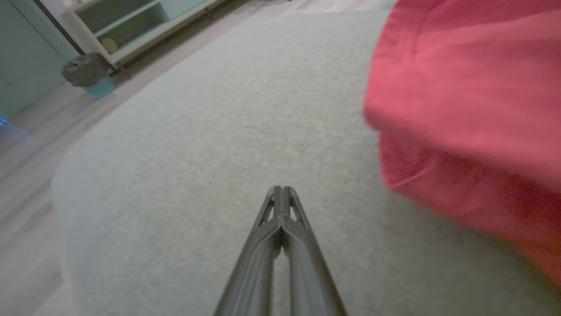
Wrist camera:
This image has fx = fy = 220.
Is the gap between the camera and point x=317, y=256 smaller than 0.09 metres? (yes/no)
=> Yes
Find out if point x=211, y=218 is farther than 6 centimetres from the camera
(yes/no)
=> Yes
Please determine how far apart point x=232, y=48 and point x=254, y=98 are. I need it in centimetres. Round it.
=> 18 centimetres
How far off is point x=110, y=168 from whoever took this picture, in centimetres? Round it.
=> 24 centimetres
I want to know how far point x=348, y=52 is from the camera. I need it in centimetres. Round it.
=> 23 centimetres
